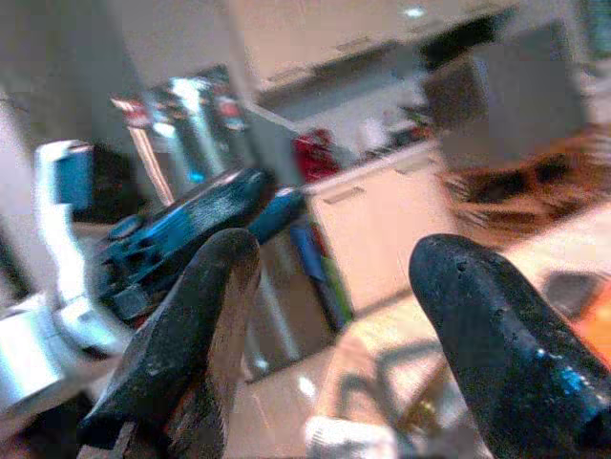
which one closer to camera, point (497, 381) or point (577, 227)? point (497, 381)
which one closer to camera, point (210, 359) or point (406, 324)? point (210, 359)
which one closer to camera, point (355, 412) or point (523, 359)? point (523, 359)
